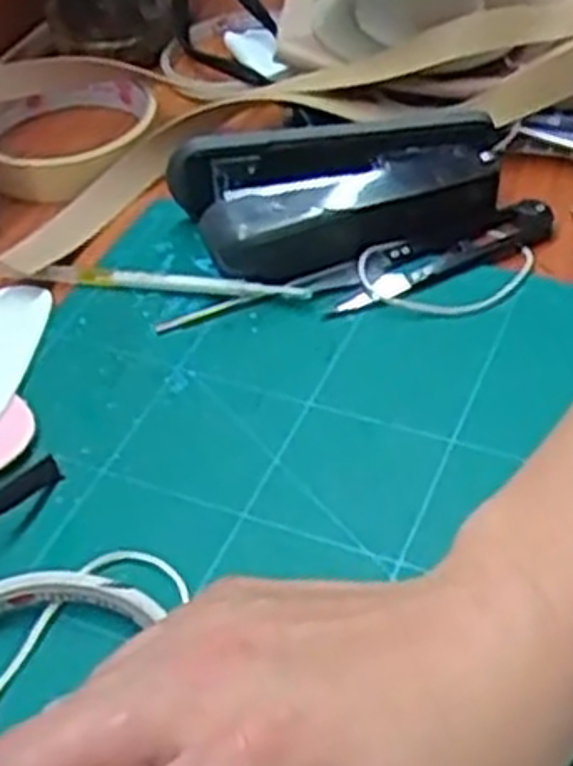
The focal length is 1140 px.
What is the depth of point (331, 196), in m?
0.436
